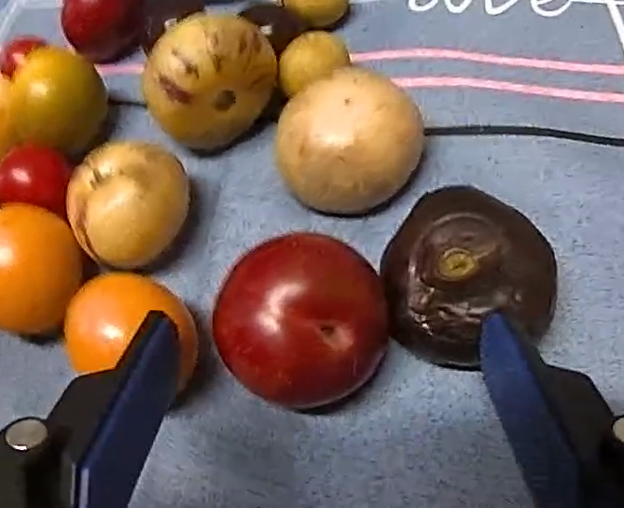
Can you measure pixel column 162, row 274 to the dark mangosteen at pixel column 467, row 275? Straight line: 92 mm.
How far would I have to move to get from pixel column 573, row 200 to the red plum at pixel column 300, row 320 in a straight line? Estimated: 92 mm.
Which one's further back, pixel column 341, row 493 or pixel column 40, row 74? Farther: pixel column 40, row 74
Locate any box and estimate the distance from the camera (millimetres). I can't spot any box.
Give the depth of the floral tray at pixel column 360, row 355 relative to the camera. I can't spot any floral tray.
